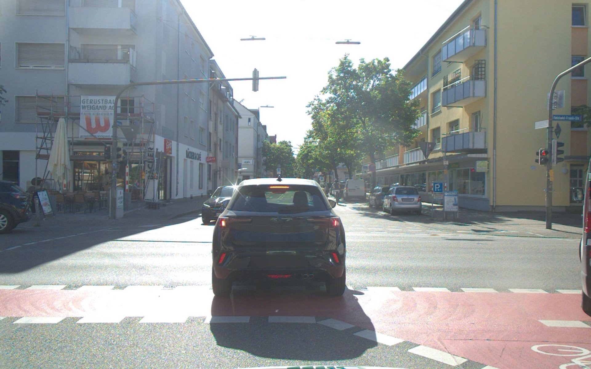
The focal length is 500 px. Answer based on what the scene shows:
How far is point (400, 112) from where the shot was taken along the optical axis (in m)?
34.5

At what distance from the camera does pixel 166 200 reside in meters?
30.5

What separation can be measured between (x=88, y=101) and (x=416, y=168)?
95.3ft

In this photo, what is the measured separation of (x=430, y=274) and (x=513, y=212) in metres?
20.4

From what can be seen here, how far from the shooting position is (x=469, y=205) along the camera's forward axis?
3094cm

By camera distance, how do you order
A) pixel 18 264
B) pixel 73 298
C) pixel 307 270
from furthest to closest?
pixel 18 264 > pixel 73 298 > pixel 307 270

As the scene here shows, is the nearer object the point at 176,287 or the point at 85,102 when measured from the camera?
the point at 176,287

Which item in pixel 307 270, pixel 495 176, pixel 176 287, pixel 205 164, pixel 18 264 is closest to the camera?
pixel 307 270

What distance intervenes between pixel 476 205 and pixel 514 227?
37.4ft

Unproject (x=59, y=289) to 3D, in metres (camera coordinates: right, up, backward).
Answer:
(-3.40, -1.45, -7.01)

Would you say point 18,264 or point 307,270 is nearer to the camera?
point 307,270

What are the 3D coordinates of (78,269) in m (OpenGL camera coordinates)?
(-3.78, -1.43, -8.46)

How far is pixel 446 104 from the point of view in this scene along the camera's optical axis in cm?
3118

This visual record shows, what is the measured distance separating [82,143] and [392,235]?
779 inches

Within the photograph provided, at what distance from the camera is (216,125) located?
49616 millimetres

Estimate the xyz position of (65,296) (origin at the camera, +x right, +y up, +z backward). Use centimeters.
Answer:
(-314, -147, -664)

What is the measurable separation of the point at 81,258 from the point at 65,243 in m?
2.68

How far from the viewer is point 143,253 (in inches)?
399

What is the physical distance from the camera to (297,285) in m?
6.78

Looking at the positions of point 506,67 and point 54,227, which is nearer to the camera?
point 54,227

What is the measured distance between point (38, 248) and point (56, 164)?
44.2ft

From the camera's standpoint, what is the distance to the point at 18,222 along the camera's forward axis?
14073 mm

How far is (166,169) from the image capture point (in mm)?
30746
